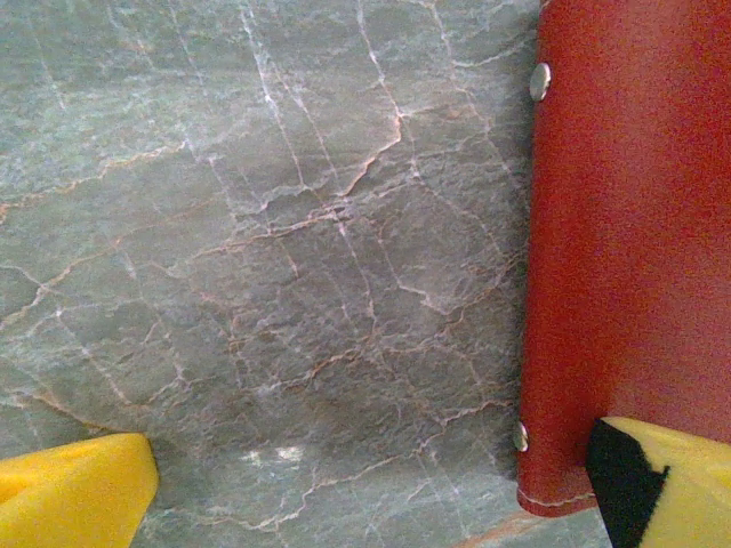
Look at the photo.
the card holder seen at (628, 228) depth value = 8.7 cm
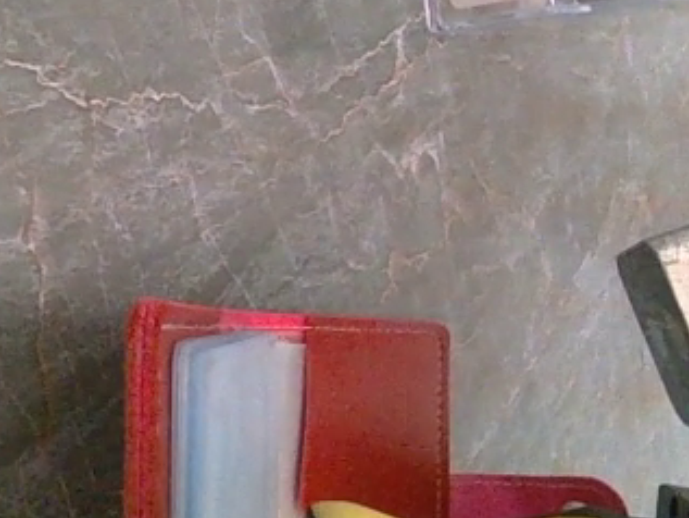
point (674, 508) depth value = 21.6 cm
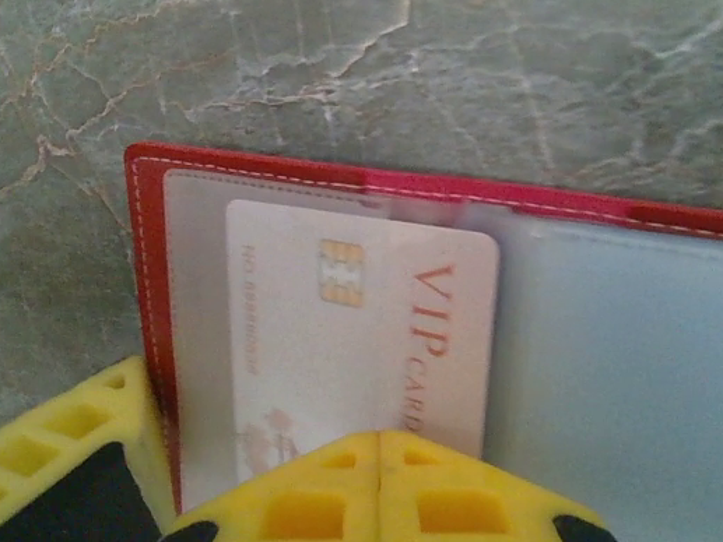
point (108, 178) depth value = 13.3 cm
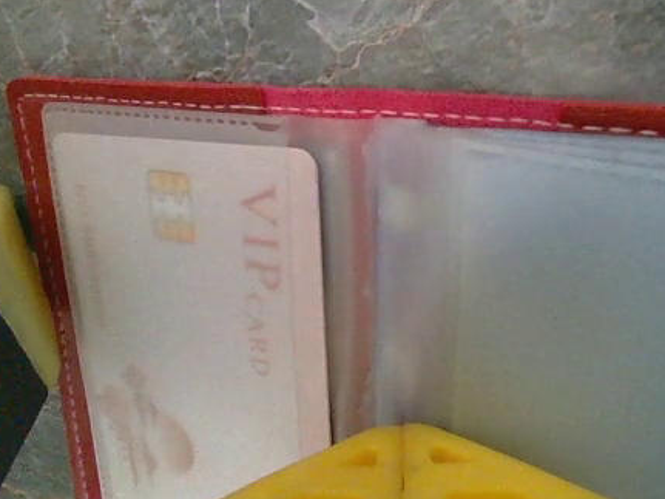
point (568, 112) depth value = 6.9 cm
